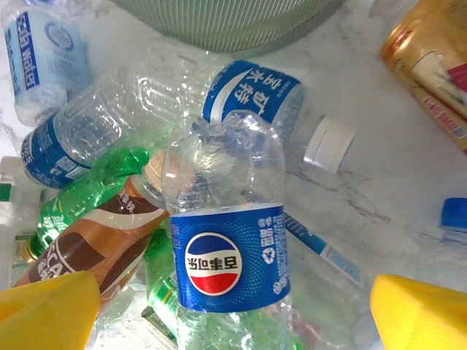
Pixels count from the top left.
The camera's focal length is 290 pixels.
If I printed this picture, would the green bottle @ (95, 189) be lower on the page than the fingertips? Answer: no
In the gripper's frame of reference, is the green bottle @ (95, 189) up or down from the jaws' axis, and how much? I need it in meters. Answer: down: 0.027
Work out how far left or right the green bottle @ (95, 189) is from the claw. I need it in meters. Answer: left: 0.107
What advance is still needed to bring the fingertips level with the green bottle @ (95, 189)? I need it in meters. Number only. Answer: 0.123
